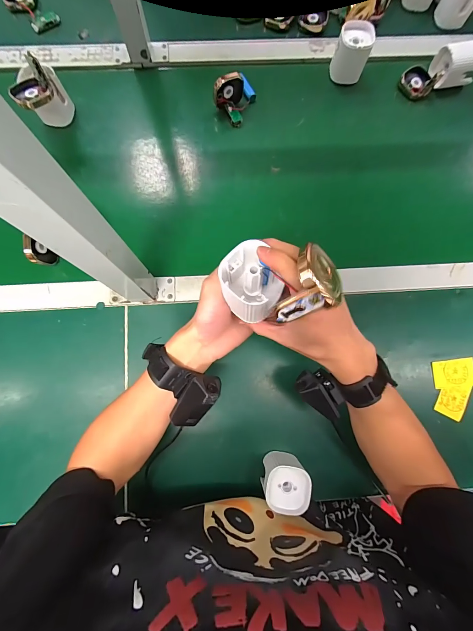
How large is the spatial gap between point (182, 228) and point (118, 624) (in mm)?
463

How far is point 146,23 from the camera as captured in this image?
0.514 metres

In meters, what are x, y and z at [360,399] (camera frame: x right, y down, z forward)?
(0.135, 0.092, 0.317)

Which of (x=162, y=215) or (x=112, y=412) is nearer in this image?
(x=112, y=412)

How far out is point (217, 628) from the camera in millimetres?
188

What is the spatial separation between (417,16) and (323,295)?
74.0cm

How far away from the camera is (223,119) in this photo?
0.518m

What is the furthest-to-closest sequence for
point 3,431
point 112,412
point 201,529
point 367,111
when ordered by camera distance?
1. point 367,111
2. point 3,431
3. point 112,412
4. point 201,529

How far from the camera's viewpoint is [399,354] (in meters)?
0.457

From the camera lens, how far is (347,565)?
0.249 meters

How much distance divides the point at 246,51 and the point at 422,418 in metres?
0.712

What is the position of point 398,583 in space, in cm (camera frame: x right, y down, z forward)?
(13.0, 21.4, 23.3)

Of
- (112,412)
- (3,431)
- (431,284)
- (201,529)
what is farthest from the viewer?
(431,284)

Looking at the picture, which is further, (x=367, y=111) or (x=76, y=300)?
(x=367, y=111)

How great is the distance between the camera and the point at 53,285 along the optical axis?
0.462 metres

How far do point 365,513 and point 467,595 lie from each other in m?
0.167

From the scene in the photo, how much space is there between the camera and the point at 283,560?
0.883ft

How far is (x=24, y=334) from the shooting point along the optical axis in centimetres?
43.8

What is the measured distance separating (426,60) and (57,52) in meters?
0.677

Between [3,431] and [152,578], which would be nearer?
[152,578]

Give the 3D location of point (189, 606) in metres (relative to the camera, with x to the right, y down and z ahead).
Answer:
(-0.033, 0.203, 0.203)

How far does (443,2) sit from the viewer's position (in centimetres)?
55.2

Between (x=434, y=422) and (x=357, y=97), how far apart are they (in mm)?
586
